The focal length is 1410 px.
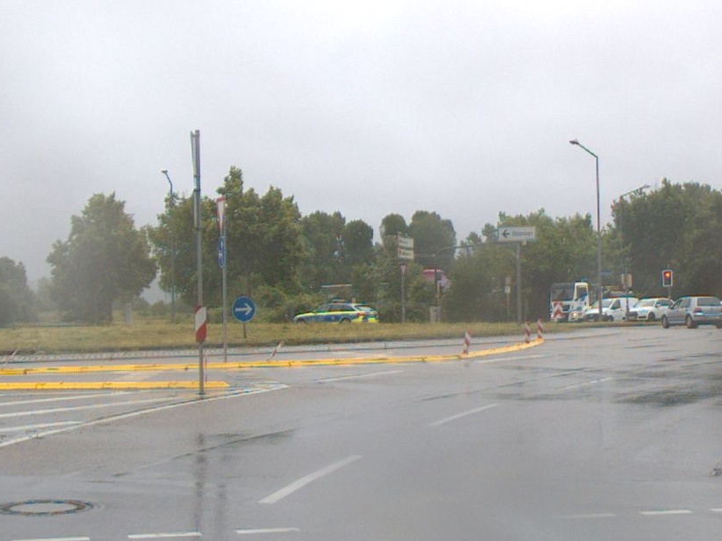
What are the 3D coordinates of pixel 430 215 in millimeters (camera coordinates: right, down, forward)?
(2280, -1707, 45731)

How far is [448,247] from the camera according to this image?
4569cm

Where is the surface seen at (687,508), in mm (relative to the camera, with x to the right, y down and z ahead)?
(2356, 1639, 10028)

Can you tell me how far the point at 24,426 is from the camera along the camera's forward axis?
53.1ft

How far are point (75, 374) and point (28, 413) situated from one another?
8.01 metres

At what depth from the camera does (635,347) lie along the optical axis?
33.0 meters

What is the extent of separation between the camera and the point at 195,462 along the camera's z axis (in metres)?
20.9

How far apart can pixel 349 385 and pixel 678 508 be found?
12.7 meters

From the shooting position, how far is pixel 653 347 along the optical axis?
107 feet

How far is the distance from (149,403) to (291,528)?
33.3 ft

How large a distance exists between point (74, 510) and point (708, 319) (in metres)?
56.2

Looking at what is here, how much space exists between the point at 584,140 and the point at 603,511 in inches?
1419

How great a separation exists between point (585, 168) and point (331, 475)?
34.4 meters

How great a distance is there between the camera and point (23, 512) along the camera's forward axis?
978 cm

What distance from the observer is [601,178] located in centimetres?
4498

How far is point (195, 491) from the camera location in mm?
20724

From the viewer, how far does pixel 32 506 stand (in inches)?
396

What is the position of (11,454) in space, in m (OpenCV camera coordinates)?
(-3.24, 1.63, 13.31)
